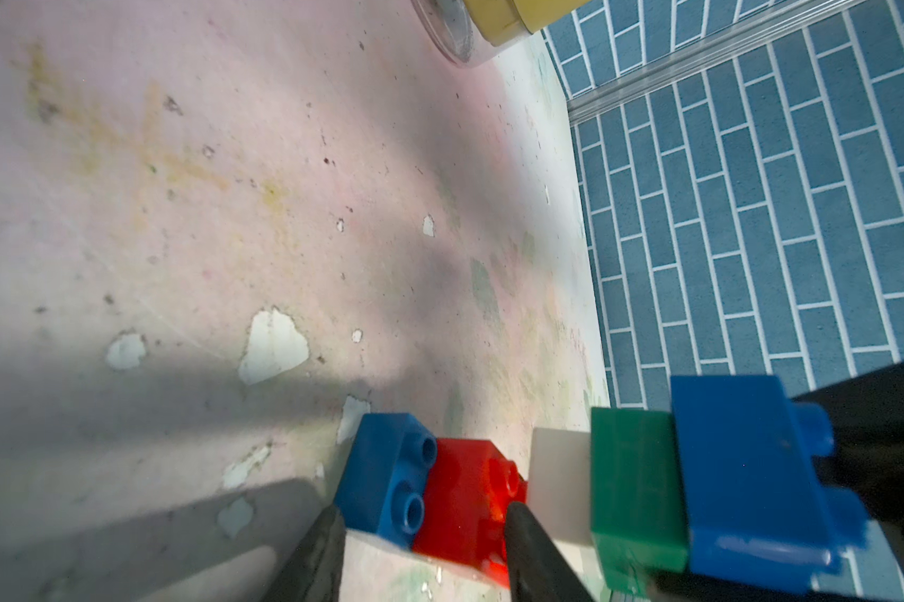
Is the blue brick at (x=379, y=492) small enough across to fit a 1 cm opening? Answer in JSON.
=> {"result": false}
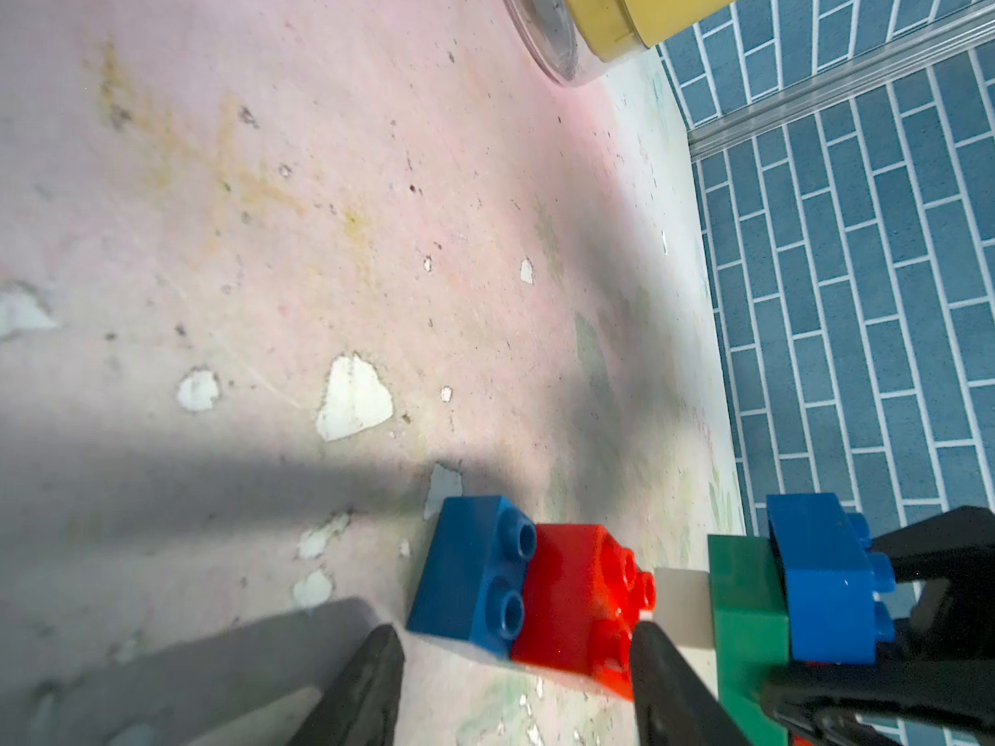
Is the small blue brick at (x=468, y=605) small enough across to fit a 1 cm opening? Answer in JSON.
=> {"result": false}
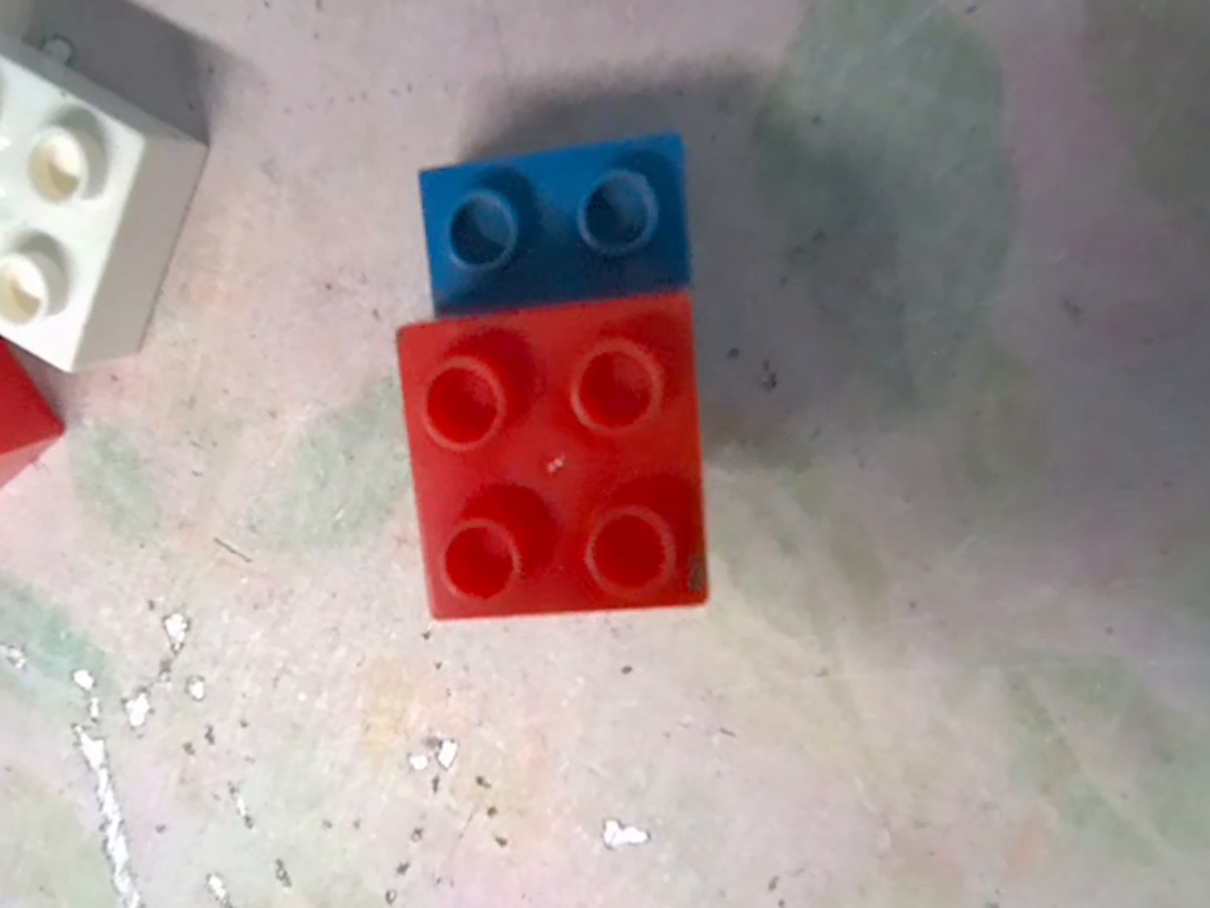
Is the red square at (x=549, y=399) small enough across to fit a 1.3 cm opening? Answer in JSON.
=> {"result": false}
